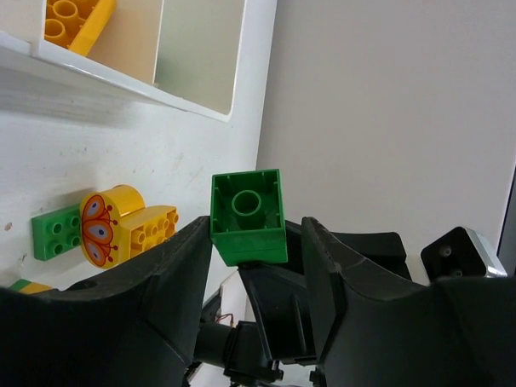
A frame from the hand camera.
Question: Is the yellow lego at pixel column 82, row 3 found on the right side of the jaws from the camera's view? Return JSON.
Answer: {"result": false}

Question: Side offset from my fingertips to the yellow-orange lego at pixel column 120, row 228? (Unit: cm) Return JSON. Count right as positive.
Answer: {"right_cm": -10.4}

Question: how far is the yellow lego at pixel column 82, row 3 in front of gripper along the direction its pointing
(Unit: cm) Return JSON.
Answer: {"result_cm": 14.0}

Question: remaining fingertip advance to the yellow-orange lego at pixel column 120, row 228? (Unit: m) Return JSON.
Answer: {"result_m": 0.045}

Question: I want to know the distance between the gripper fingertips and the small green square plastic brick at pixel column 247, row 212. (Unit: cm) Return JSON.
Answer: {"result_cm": 1.1}

